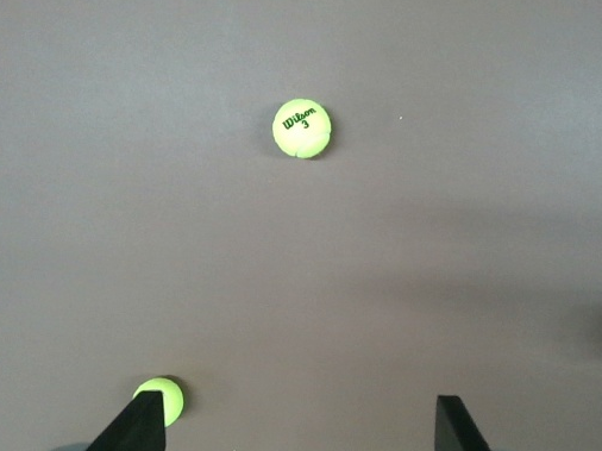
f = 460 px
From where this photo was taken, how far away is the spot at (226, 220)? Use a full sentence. By my estimate, the spot at (226, 220) is 61.8 cm from the camera.
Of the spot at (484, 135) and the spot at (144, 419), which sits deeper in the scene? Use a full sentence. Depth comparison of the spot at (484, 135) and the spot at (144, 419): the farther is the spot at (484, 135).
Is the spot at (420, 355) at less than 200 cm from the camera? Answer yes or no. yes
